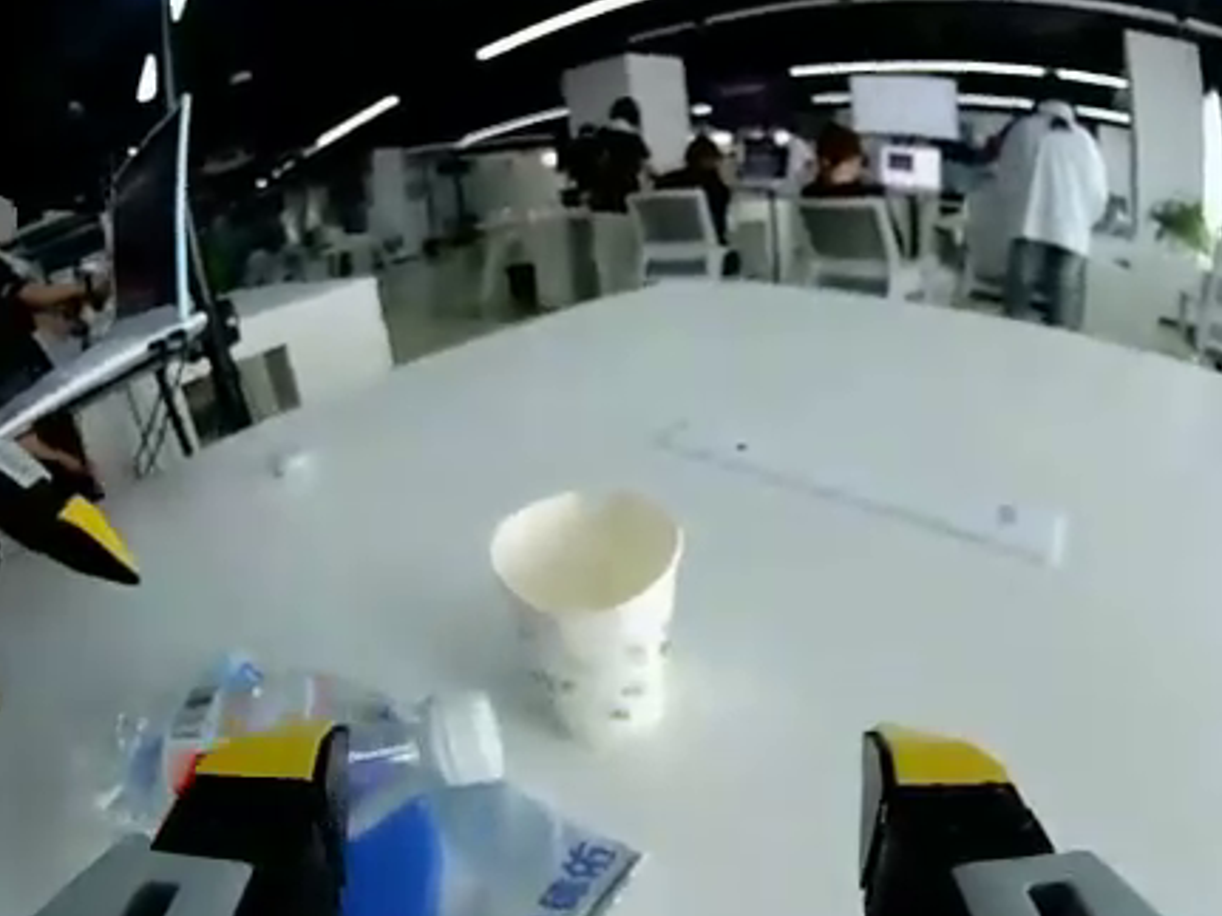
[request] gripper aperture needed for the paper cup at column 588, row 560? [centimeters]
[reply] 5.0 cm
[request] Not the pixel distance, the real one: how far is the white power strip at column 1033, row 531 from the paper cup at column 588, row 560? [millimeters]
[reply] 274 mm
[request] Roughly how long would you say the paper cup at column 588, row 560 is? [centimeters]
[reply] 9.8 cm
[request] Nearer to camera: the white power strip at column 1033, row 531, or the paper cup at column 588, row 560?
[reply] the paper cup
